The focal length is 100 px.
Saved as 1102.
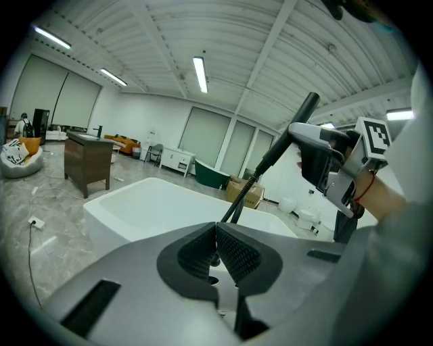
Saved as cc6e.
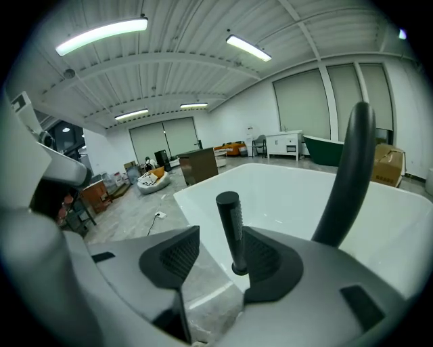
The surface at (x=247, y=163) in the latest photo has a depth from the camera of 3.3 m.
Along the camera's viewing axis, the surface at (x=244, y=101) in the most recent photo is 3.7 m out.
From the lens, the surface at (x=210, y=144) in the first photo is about 3.9 m away.
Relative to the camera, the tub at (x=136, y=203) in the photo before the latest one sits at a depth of 0.7 m.
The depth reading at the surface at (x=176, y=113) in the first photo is 3.6 m.
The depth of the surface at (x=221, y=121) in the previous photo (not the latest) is 3.7 m.
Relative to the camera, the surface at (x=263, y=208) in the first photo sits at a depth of 3.0 m.
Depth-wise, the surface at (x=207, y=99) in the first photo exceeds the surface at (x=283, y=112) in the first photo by 0.8 m.
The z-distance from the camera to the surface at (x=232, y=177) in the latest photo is 0.8 m.
